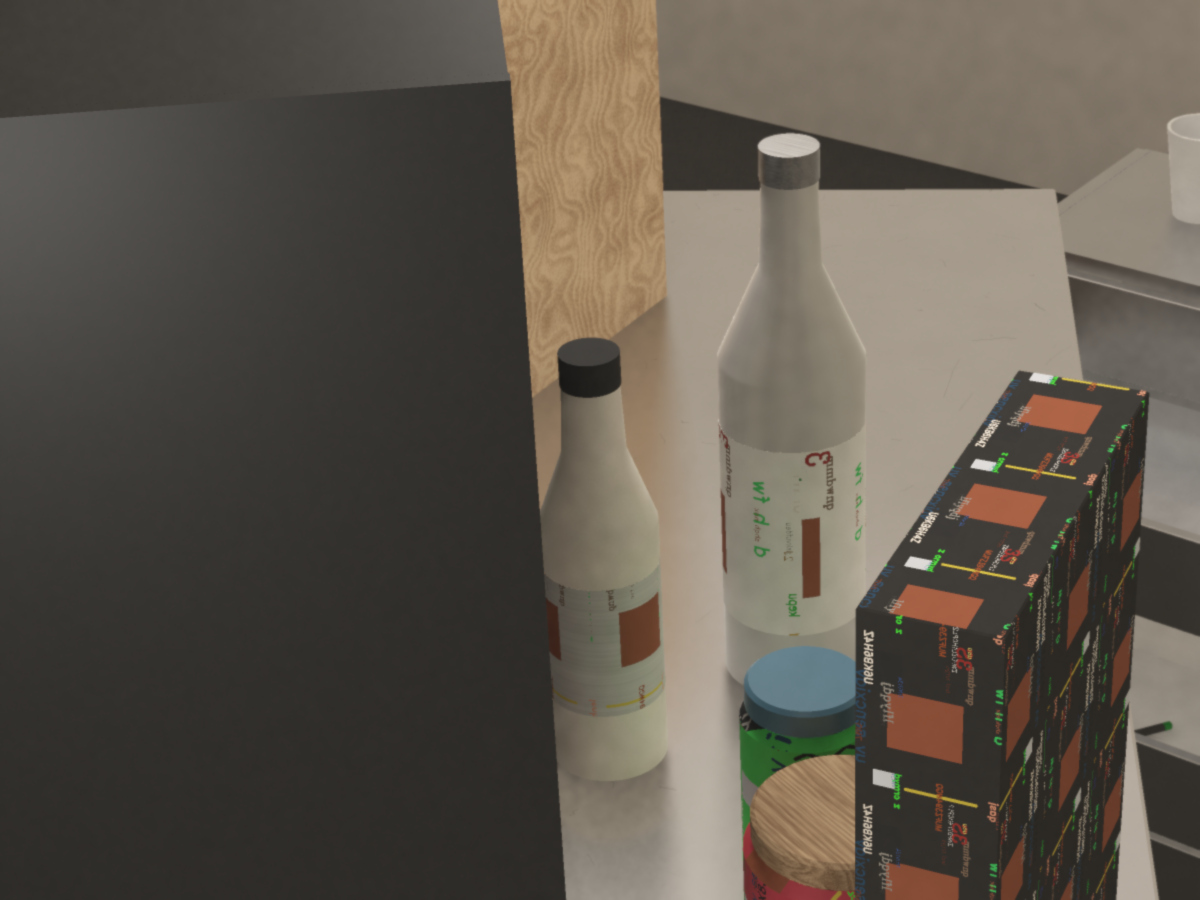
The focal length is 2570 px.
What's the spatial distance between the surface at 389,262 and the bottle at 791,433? 1.5 feet
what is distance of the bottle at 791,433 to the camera 4.2 feet
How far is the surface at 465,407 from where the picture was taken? 2.9 feet
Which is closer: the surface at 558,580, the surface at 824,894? The surface at 824,894
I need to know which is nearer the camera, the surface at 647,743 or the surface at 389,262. The surface at 389,262
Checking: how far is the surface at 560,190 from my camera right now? 5.4 feet
